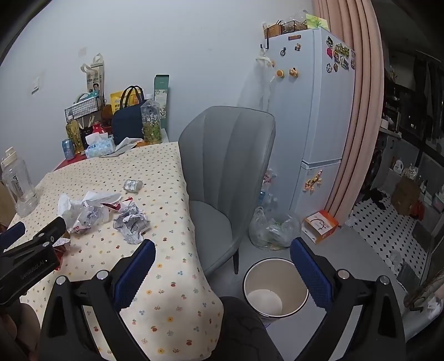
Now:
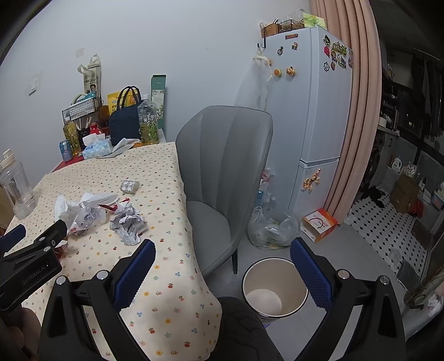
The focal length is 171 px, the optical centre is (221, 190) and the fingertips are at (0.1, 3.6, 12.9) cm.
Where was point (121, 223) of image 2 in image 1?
[124, 221]
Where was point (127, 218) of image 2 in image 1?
[131, 217]
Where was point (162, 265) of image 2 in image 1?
[164, 263]
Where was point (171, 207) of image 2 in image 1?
[174, 207]
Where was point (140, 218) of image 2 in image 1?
[143, 217]
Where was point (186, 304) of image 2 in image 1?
[188, 303]
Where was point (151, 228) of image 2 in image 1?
[154, 228]
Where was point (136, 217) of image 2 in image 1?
[139, 216]
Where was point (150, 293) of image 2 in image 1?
[153, 291]
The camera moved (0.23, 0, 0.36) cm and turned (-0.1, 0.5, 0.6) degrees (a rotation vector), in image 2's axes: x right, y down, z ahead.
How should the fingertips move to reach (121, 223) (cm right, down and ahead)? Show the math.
In image 1: (124, 221)
Lens distortion: too large to triangulate
Estimated depth ≈ 23.5 cm
Right of the camera ≈ -15.9 cm
Down from the camera ≈ 5.2 cm
From the fingertips = (right, down, depth) − fingertips = (-15.9, 5.2, 23.5) − (0.1, 3.6, 12.9) = (-16.0, 1.6, 10.6) cm
Would the fingertips close on that exact spot? no
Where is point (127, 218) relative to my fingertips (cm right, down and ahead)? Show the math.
In image 1: (131, 217)
Lens distortion: too large to triangulate
Estimated depth ≈ 24.1 cm
Right of the camera ≈ -15.0 cm
Down from the camera ≈ 4.4 cm
From the fingertips = (right, down, depth) − fingertips = (-15.0, 4.4, 24.1) − (0.1, 3.6, 12.9) = (-15.1, 0.8, 11.2) cm
Would the fingertips close on that exact spot? no
